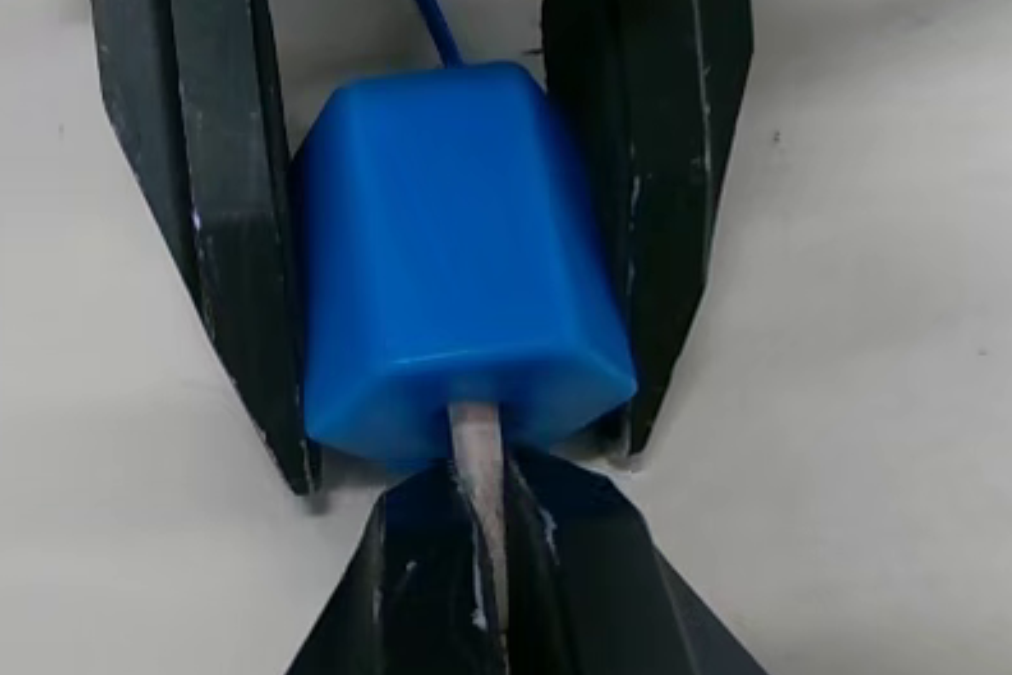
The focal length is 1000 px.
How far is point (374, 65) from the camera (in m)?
0.121
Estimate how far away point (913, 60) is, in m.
0.115
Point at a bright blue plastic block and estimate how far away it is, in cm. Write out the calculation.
Pixel: (456, 274)
Edges: (306, 284), (597, 241)
Size in the image = sqrt((597 - 306)**2 + (284 - 241)**2) = 294 px
Real size ~ 2.7 cm
Depth = focal length * real size / size in the image = 1000 * 2.7 / 294 = 9.2 cm
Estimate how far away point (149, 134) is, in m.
0.085
